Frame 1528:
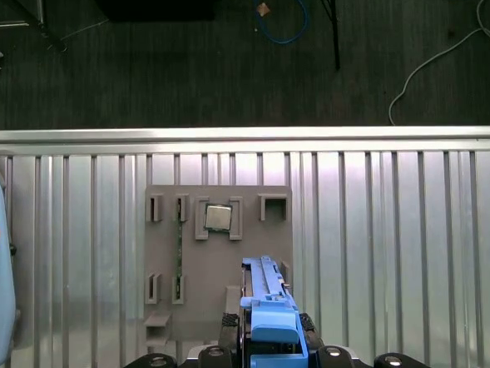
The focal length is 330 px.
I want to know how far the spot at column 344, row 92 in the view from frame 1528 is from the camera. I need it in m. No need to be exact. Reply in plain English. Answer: 1.31 meters.
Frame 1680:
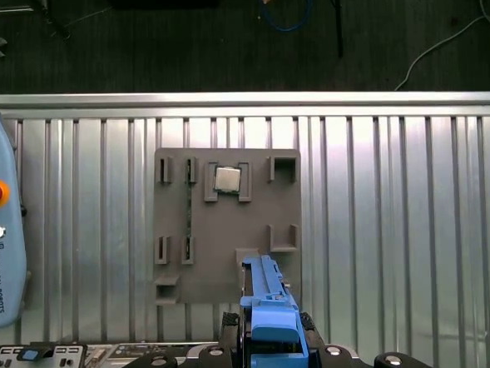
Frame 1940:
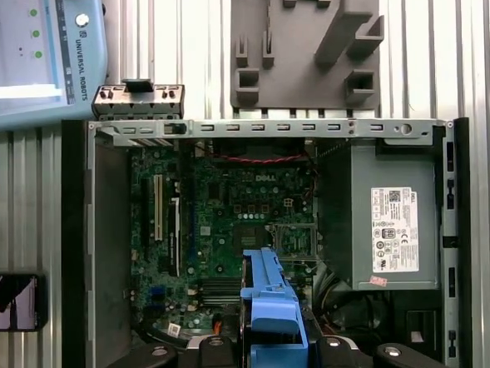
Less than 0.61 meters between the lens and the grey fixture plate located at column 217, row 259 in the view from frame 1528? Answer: Yes.
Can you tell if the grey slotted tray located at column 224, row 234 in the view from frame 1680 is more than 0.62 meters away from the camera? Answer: No.
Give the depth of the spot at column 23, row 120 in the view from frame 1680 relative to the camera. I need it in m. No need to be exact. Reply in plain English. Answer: About 0.47 meters.
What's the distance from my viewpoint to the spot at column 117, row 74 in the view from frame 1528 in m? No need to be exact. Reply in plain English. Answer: Roughly 1.30 meters from the viewpoint.
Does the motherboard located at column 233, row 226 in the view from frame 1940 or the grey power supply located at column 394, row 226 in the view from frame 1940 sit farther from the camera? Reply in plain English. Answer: Looks like the motherboard.
